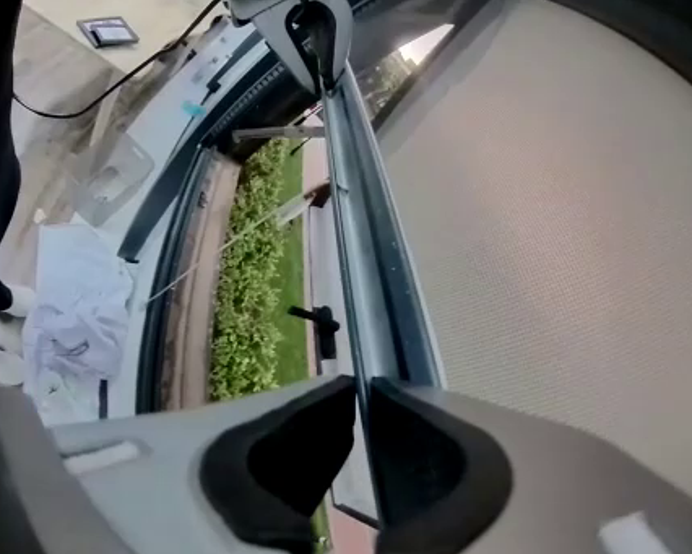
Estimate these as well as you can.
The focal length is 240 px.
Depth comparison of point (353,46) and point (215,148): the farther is point (215,148).
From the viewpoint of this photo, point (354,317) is 13.0 centimeters away.
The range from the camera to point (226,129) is 50.0 centimeters.
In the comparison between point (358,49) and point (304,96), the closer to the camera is point (358,49).
